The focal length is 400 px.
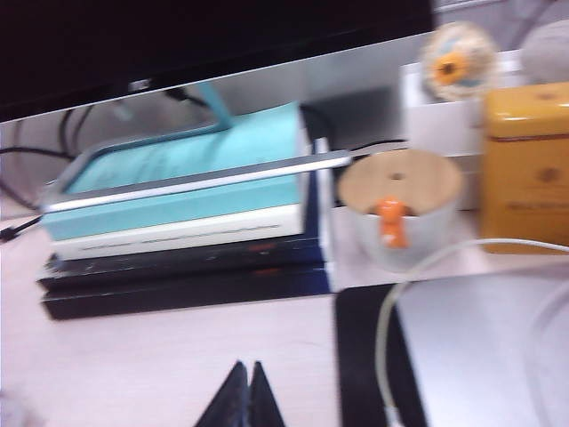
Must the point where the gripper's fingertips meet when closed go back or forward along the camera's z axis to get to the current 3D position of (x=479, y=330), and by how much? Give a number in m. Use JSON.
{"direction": "forward", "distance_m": 0.186}

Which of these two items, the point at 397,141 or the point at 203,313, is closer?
the point at 203,313

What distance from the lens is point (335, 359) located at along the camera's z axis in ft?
1.029

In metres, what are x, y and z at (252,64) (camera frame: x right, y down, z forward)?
(-0.033, -0.132, 0.364)

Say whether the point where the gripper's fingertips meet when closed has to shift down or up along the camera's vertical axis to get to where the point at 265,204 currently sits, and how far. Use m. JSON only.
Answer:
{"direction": "up", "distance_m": 0.045}

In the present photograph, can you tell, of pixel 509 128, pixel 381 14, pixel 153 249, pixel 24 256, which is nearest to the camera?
pixel 509 128

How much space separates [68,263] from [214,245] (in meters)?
0.153

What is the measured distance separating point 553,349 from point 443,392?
7.8cm

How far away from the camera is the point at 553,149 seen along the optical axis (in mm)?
300

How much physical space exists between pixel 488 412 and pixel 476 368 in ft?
0.093

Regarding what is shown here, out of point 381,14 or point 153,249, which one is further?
point 153,249

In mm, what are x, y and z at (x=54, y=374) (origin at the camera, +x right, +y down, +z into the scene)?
(-207, 143, 358)

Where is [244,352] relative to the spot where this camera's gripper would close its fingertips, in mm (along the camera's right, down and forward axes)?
(-28, 79, 240)

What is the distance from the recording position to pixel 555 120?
28.9cm

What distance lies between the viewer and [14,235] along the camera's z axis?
0.572 metres

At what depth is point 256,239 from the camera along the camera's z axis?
378 millimetres

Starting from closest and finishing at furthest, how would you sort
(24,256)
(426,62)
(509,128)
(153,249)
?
(509,128), (426,62), (153,249), (24,256)

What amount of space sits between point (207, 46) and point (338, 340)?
0.273m

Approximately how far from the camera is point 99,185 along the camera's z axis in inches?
16.69

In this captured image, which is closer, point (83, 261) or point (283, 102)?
point (83, 261)

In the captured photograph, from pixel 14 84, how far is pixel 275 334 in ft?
1.089

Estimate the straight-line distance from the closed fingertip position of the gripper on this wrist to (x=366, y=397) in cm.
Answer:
21.6

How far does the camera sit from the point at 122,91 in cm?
37.9

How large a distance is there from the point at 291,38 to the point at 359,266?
0.711 feet

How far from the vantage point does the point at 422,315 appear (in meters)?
0.301

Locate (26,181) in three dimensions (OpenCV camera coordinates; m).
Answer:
(-0.416, -0.048, 0.642)

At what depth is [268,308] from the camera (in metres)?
0.370
